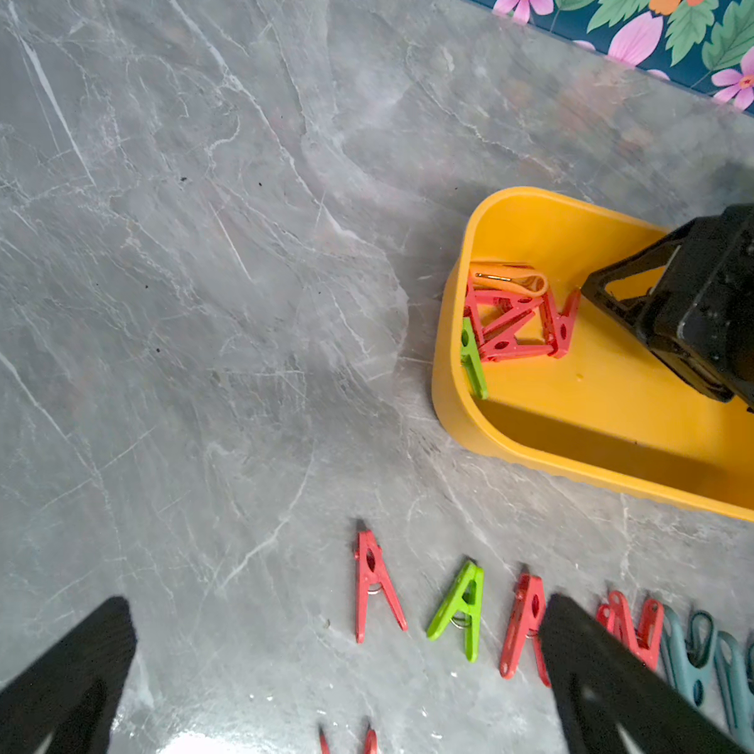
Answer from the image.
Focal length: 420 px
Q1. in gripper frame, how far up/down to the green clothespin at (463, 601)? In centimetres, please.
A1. 13.5 cm down

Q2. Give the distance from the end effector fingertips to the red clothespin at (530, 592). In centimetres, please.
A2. 20.6 cm

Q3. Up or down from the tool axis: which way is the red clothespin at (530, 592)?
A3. down

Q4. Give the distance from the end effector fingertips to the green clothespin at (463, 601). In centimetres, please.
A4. 18.4 cm

